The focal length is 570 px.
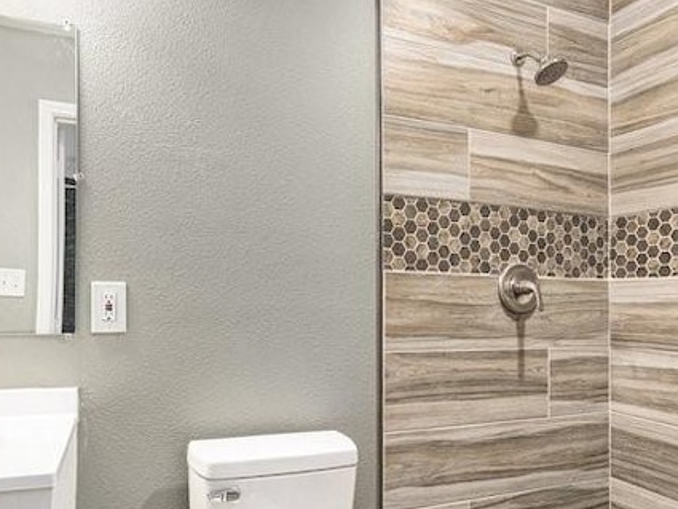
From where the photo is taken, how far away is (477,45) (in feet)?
6.01

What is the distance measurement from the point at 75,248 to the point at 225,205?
39cm

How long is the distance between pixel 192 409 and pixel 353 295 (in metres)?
0.54

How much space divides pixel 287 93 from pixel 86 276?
73 cm

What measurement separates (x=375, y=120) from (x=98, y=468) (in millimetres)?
1201

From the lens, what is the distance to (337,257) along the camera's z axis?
163 cm

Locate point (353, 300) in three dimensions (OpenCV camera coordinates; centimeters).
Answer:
(4, 13, 164)

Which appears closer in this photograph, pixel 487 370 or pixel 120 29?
pixel 120 29

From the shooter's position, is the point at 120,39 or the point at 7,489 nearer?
the point at 7,489

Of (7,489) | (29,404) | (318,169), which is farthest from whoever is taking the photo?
(318,169)

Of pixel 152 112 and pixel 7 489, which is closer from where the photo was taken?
pixel 7 489

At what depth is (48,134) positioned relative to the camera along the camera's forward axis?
136 centimetres

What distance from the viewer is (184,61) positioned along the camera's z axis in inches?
59.0

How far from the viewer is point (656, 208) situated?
1.87m

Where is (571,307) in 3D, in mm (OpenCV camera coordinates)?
(770, 177, 1943)

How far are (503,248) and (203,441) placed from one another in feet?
3.52

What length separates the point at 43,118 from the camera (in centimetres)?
136

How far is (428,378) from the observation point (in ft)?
5.57

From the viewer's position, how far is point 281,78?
5.25ft

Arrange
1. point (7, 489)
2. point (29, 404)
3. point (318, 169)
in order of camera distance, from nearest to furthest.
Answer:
point (7, 489), point (29, 404), point (318, 169)

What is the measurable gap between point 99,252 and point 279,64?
702 millimetres

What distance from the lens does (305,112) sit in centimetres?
162

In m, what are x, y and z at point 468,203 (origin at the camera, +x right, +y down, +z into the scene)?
(0.39, -0.15, 1.79)
